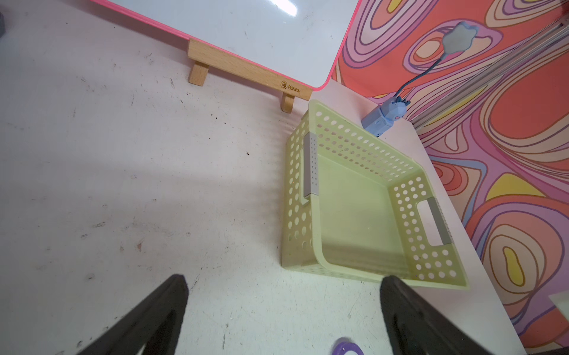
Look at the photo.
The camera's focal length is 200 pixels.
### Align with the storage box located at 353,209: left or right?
right

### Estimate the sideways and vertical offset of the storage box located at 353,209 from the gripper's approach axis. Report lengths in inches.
right by 4.8 and down by 4.8

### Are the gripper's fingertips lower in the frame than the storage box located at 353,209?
yes

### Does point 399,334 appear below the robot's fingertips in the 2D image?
yes

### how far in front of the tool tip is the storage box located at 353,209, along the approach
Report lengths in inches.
9.0

